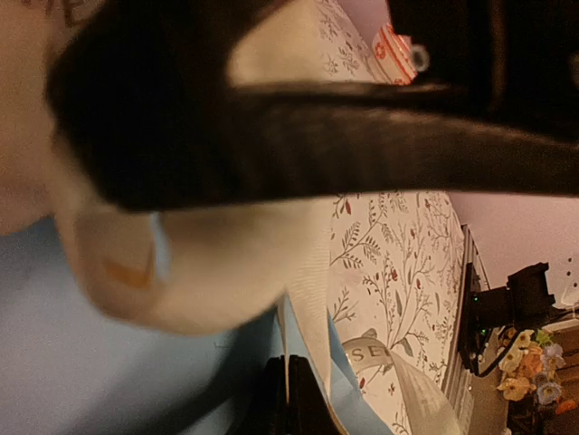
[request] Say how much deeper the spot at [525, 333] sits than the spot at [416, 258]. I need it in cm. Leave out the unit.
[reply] 21.8
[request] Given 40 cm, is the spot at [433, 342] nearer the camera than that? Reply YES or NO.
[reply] YES.
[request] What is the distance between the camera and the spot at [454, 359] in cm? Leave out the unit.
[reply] 32.2
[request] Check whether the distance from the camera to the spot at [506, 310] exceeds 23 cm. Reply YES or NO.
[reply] YES.
